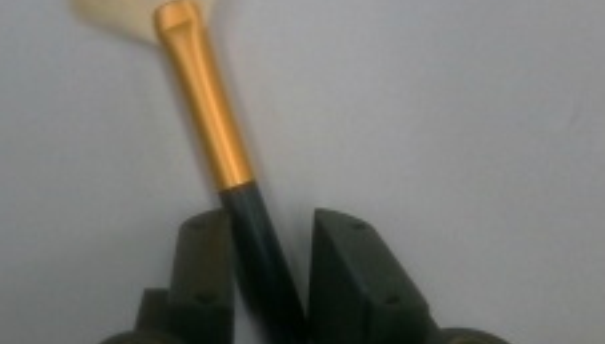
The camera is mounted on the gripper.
Prompt: Who's farther from the camera here, pixel <398, 300> or the fan brush at <193, 73>?
Response: The fan brush at <193, 73>

Prompt: From where this photo was taken, how far away is pixel <411, 25>?
Response: 0.125 metres

Prompt: Calculate the distance from the fan brush at <193, 73> to pixel <435, 70>.
Response: 0.050 metres

Prompt: At what distance from the camera does pixel <153, 286> appear?
Response: 0.110 metres

Prompt: what depth is pixel <387, 174> at
Response: 0.122 metres

